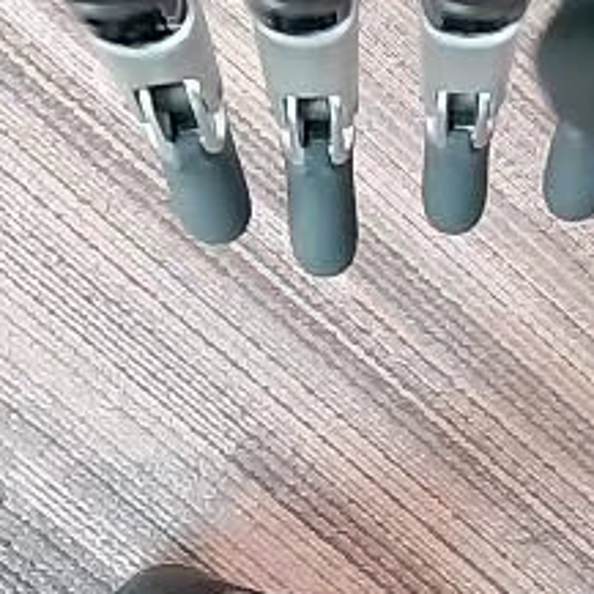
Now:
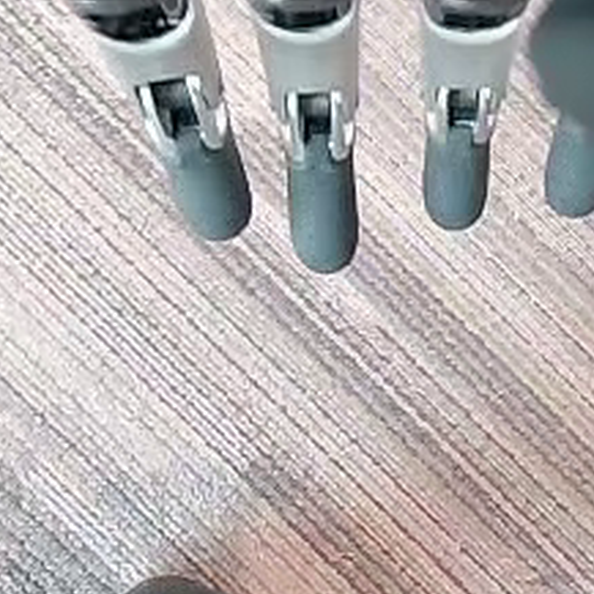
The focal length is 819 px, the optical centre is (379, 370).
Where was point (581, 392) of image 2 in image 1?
[559, 352]
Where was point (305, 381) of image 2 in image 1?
[285, 359]
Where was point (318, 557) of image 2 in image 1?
[313, 533]
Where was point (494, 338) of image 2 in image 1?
[470, 302]
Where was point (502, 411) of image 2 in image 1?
[484, 376]
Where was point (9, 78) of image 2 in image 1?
out of view
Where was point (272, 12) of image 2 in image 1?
on the gripper
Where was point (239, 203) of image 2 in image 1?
on the gripper
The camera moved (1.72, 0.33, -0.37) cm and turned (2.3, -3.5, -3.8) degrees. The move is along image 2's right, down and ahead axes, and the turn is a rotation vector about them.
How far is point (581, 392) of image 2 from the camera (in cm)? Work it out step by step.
Same point in image 1: (559, 352)
Lens distortion: small
Corrected for the turn = (559, 352) rotated by (-2.3, 3.5, 3.8) degrees = (612, 399)
Parallax in x = 612 - 581 = 31 px
Pixels from centre = 612 - 379 = 233 px
Depth = (focal length × move right - pixels from centre × move ahead) / parallax = (819 × 1.72 - 233 × (-0.37)) / 31 = (1408.68 - (-86.21)) / 31 = 1494.89 / 31 = 48.2 cm
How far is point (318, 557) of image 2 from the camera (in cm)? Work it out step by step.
Same point in image 1: (313, 533)
Lens distortion: small
Corrected for the turn = (313, 533) rotated by (-2.3, 3.5, 3.8) degrees = (351, 564)
Parallax in x = 351 - 318 = 33 px
Pixels from centre = 351 - 379 = -28 px
Depth = (focal length × move right - pixels from centre × move ahead) / parallax = (819 × 1.72 - (-28) × (-0.37)) / 33 = (1408.68 - 10.36) / 33 = 1398.32 / 33 = 42.4 cm
